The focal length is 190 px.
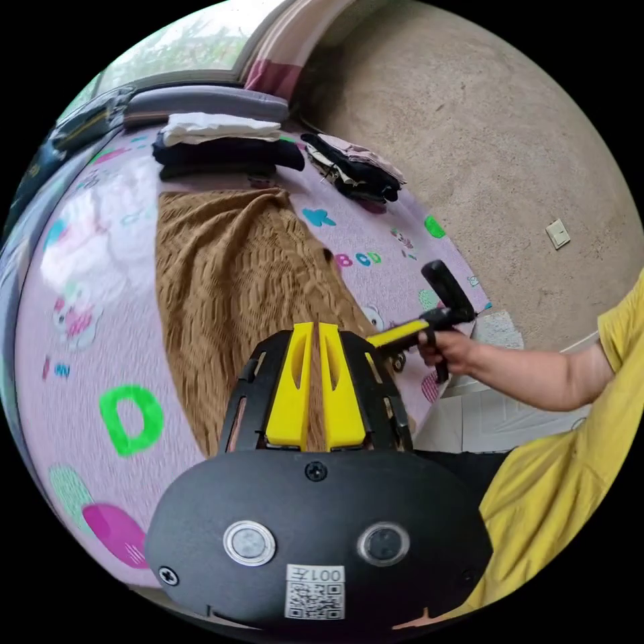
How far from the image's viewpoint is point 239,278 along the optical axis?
0.929 feet

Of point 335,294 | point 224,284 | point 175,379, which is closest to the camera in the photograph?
point 175,379

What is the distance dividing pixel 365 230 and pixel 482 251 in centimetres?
66.7

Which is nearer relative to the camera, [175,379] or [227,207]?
[175,379]

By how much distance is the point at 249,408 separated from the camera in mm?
69

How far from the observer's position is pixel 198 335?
223 mm

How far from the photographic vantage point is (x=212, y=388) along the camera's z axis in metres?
0.210

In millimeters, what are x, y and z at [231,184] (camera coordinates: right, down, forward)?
(-252, -387, 389)

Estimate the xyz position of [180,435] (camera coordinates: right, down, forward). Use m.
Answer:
(-0.192, 0.144, 0.183)

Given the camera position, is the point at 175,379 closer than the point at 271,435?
No

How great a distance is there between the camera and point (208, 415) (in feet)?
0.649

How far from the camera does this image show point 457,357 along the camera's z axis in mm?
268

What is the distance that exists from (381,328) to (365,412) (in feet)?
1.175

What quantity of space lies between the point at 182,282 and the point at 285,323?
17.7cm

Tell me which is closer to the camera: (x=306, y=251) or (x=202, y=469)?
(x=202, y=469)

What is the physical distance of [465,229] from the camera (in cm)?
72.0

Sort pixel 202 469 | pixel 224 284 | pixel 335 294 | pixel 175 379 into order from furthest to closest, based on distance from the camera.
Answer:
pixel 335 294, pixel 224 284, pixel 175 379, pixel 202 469

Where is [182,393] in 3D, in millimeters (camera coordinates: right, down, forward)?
(-182, 85, 192)

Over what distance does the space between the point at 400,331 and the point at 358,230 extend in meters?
0.426

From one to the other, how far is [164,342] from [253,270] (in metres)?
0.184

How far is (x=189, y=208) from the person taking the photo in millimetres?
276

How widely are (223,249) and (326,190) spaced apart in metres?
0.516

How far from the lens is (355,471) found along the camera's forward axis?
0.149 feet
